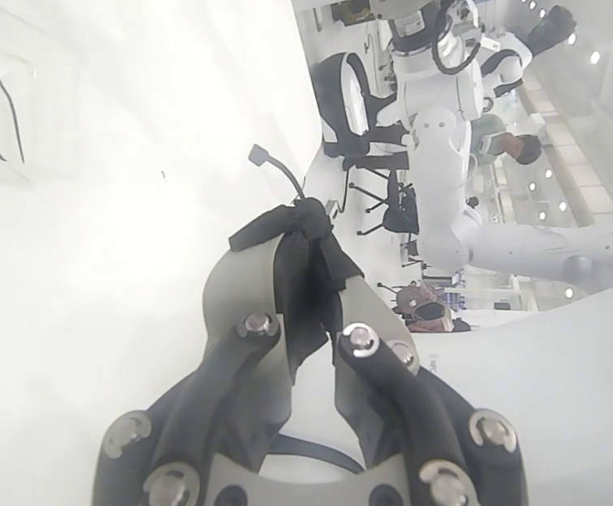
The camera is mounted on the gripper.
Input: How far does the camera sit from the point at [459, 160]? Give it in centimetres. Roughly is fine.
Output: approximately 48 centimetres
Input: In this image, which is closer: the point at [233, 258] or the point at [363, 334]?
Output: the point at [363, 334]
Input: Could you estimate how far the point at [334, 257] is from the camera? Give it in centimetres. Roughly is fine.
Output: approximately 12 centimetres
